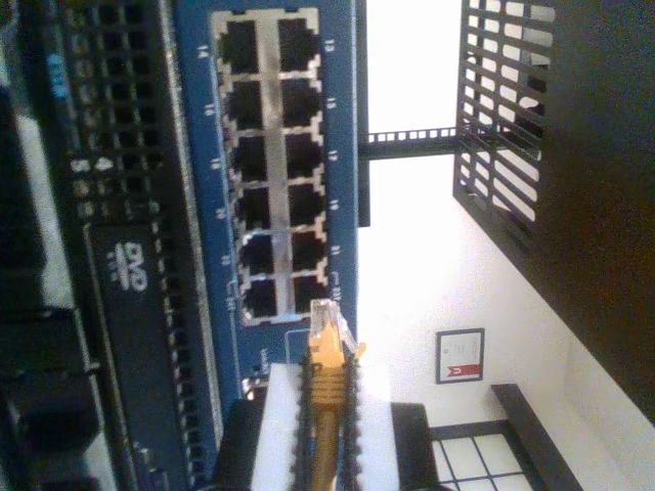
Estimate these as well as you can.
What distance is the switch ports @ (268, 165) from the camera at (m)? About 0.17 metres.
Point (73, 289) is how far from the camera (m)? About 0.16 metres.
Estimate the camera's range to point (167, 417). Measure in m. About 0.18 metres.
Looking at this photo, would you say point (243, 346) is nearer to the camera than point (378, 75)? Answer yes or no. Yes.
Compute the norm of the vector from point (73, 289) to the switch ports @ (268, 165). Measure in m. About 0.06 metres.
